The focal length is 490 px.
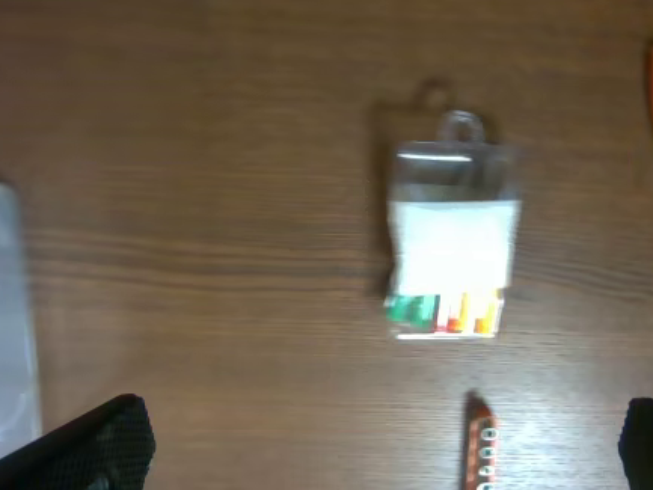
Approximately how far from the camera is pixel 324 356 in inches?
11.93

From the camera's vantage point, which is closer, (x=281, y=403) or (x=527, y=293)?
(x=527, y=293)

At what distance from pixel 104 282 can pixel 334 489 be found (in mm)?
193

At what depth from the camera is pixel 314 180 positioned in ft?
0.93

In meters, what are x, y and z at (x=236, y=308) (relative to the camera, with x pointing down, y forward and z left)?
(0.038, 0.300, 0.053)

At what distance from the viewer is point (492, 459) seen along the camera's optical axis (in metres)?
0.31

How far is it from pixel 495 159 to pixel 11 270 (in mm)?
282

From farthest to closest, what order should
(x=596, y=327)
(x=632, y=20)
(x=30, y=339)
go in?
(x=30, y=339) → (x=596, y=327) → (x=632, y=20)

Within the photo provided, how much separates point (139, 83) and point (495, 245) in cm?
21.2

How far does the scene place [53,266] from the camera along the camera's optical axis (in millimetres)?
301

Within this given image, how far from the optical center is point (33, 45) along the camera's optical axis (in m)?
0.28

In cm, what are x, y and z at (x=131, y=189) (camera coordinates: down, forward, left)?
(-3.2, 29.0, 10.9)

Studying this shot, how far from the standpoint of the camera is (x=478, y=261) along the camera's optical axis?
252 mm

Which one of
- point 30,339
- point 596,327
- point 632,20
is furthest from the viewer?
point 30,339

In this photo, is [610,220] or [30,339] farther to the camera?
[30,339]

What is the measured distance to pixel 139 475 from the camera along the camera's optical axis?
0.10m

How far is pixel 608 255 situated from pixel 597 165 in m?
0.06

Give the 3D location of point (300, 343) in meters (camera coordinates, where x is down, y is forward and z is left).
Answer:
(0.060, 0.302, 0.015)

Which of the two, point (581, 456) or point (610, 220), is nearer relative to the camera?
point (610, 220)

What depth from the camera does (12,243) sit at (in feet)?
0.98

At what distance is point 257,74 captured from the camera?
0.27 meters

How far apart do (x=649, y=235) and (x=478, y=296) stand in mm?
119

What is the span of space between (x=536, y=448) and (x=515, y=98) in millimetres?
223
